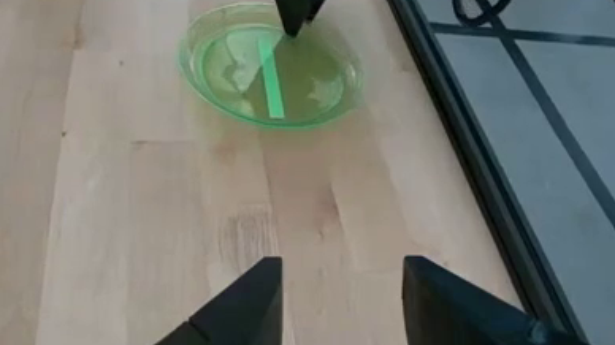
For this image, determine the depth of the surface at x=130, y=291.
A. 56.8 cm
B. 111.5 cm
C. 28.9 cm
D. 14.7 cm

C

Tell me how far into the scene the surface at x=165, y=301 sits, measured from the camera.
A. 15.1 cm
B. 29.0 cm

B

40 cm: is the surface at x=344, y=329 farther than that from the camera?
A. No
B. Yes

A

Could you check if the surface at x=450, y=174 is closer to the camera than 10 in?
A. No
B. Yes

A

